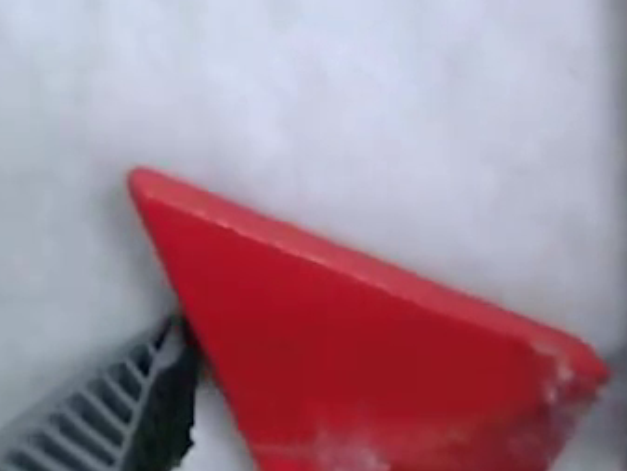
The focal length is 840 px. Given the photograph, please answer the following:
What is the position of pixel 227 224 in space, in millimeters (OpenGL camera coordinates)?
(-11, 1, -110)

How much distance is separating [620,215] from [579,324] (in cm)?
1.8

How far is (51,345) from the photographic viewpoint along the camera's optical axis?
120mm

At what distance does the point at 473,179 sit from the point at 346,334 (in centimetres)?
2.7

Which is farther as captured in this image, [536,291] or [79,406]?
[536,291]

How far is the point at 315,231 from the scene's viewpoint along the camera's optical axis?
0.116m

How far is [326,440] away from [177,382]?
0.077 feet

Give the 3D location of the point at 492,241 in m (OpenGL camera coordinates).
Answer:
(0.025, -0.001, -0.120)

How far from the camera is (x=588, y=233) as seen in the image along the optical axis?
122mm

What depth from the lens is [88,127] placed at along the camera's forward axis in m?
0.108

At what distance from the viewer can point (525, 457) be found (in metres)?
0.125

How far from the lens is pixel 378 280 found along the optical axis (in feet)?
0.374

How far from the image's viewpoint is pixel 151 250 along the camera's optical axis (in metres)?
0.116

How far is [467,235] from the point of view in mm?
119

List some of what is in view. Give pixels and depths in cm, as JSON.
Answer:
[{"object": "red triangle", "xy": [389, 397], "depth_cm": 11.9}]

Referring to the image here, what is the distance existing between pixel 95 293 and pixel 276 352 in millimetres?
27
